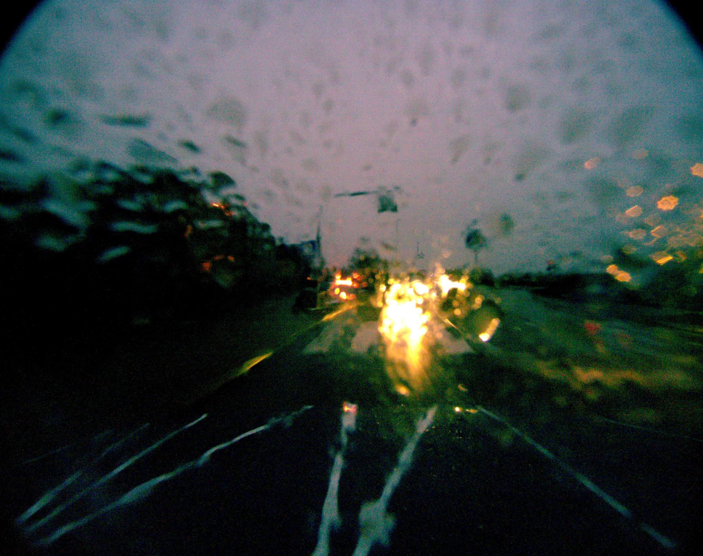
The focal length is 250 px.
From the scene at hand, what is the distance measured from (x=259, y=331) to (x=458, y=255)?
7900 millimetres

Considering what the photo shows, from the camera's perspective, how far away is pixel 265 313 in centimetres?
1203

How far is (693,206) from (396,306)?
54.7ft

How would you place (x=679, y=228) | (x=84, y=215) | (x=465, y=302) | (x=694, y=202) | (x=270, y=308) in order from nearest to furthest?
(x=694, y=202) < (x=679, y=228) < (x=465, y=302) < (x=270, y=308) < (x=84, y=215)

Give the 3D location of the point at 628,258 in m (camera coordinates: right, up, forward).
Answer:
(4.09, 0.32, 3.66)

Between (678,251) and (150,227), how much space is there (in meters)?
26.0

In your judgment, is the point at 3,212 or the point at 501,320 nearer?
the point at 501,320

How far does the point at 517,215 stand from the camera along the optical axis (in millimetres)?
8821

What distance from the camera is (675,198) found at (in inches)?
123

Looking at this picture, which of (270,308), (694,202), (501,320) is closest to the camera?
(694,202)

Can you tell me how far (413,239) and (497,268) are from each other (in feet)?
113

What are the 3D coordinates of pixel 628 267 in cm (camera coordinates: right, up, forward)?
(407, 19, 365)

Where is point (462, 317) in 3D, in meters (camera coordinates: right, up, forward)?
(4.13, -1.39, 9.32)

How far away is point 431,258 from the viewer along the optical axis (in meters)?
10.3

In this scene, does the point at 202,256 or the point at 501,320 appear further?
the point at 202,256

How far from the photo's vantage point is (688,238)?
3.28 meters

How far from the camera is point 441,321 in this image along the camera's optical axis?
939cm

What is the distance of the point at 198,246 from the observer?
72.9 feet

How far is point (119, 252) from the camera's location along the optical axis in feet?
62.1

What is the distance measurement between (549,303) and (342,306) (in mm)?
11047

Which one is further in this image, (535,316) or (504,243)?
(504,243)

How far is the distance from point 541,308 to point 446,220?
6.31m

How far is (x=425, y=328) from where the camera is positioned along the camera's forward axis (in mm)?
8172
